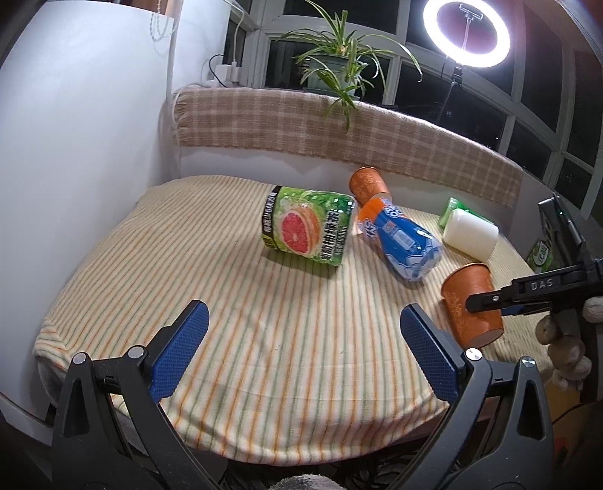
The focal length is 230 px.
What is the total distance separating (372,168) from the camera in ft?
1.446

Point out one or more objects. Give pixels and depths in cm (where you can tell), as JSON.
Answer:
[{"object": "striped tablecloth", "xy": [189, 264], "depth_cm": 24.9}, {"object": "blue Arctic Ocean bottle", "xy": [403, 241], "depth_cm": 26.6}, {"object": "white cup", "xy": [471, 236], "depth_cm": 32.7}, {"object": "plaid-covered ledge", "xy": [302, 128], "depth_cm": 44.0}, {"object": "green can", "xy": [454, 205]}, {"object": "plant", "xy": [335, 68]}]

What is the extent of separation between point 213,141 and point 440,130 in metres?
0.512

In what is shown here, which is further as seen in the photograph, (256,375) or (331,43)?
(331,43)

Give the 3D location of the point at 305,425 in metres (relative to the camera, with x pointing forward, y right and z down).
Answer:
(0.134, 0.003, 0.141)

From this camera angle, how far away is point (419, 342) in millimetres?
83

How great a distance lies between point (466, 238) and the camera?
33.4 centimetres

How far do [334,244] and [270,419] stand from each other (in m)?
0.177

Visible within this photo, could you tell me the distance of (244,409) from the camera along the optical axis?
0.447ft

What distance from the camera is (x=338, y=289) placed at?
257mm

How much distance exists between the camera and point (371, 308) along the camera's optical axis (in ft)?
0.782

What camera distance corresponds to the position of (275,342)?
0.192 m

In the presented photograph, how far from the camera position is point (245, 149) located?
476mm

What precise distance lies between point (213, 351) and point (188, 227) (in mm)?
198

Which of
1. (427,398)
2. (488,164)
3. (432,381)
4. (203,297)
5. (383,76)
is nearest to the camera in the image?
(432,381)

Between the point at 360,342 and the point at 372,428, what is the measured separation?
0.087 m

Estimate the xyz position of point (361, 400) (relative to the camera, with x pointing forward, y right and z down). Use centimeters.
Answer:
(15.1, 4.8, 13.2)

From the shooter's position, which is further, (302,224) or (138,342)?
(302,224)
